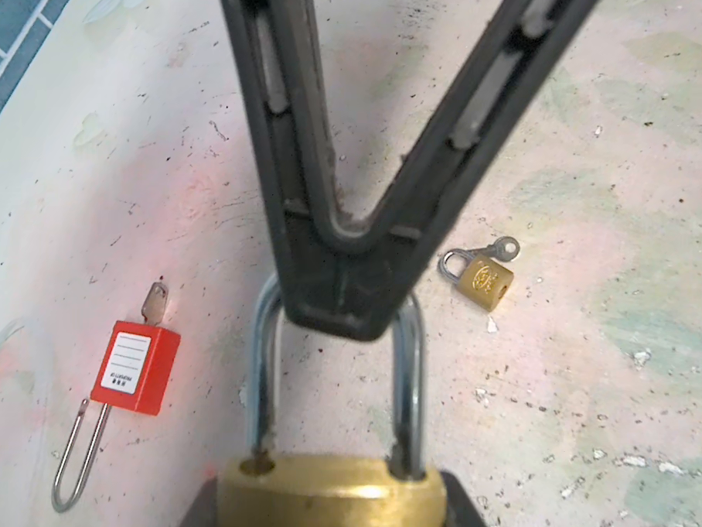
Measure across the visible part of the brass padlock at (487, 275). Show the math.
Real size ≈ 3.2 cm
Edge pixels: (461, 249), (505, 293)
Apparent size = √((505 - 461)² + (293 - 249)²) = 62 px
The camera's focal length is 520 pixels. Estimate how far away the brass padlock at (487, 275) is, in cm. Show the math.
Distance from the camera = focal length × real size / apparent size = 520 × 3.2 / 62 = 26.8 cm
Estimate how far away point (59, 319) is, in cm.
37.7
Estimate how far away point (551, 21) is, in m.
0.062
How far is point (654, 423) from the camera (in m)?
0.213
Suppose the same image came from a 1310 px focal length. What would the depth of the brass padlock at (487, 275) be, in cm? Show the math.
Distance from the camera = focal length × real size / apparent size = 1310 × 3.2 / 62 = 67.6 cm
